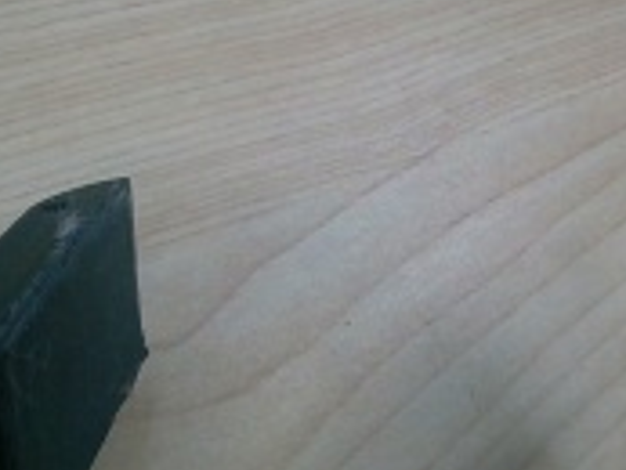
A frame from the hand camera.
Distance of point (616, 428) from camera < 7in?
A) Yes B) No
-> A) Yes
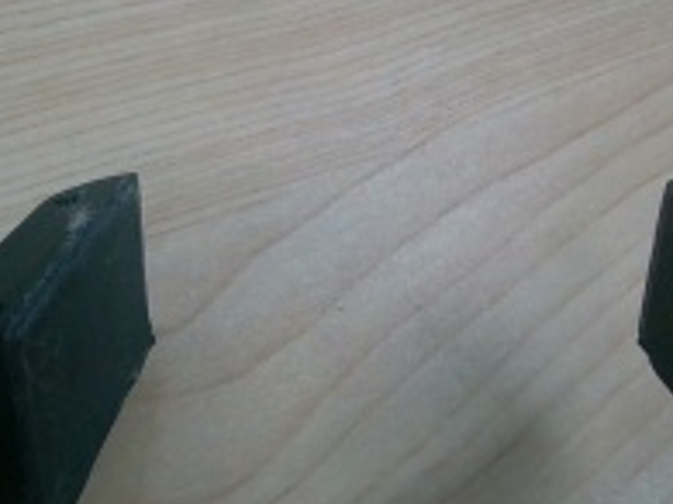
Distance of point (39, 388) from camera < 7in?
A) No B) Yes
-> B) Yes
